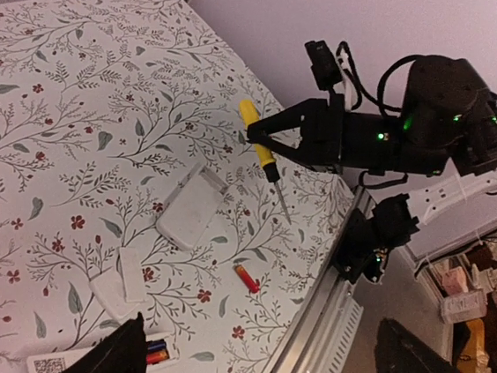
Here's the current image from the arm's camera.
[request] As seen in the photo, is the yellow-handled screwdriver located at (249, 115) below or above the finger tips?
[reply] Above.
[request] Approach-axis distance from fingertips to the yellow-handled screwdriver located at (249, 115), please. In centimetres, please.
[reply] 26.3 centimetres.
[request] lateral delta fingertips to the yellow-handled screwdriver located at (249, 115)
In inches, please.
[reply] 0.5 inches left.
